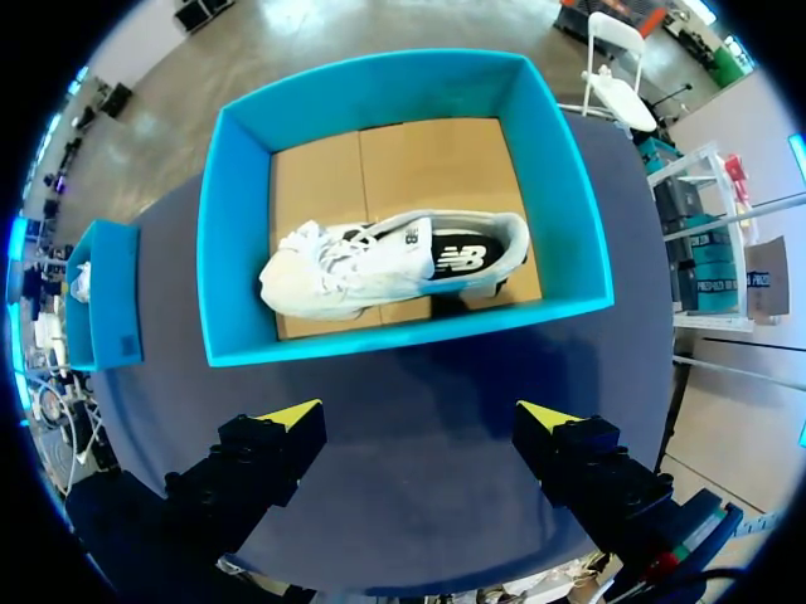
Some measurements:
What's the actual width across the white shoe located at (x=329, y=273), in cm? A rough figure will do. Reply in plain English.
It measures about 7 centimeters.

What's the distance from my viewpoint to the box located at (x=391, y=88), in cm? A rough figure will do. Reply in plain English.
24 centimeters from the camera.

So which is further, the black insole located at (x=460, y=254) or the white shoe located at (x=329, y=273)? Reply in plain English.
It would be the black insole.

